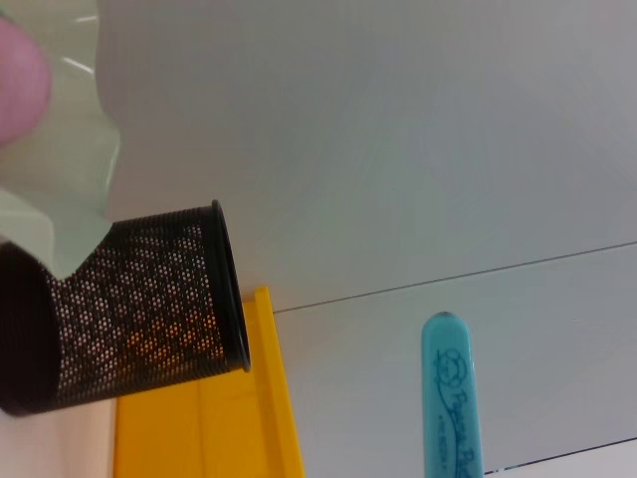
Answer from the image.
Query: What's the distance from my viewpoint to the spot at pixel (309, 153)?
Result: 41.6 cm
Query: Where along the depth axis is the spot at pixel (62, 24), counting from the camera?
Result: 29.6 cm
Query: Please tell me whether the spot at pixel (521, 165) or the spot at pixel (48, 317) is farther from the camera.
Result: The spot at pixel (521, 165)
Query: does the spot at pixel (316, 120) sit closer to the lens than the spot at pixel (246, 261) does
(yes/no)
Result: Yes
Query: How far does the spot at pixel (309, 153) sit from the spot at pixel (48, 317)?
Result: 21.9 cm
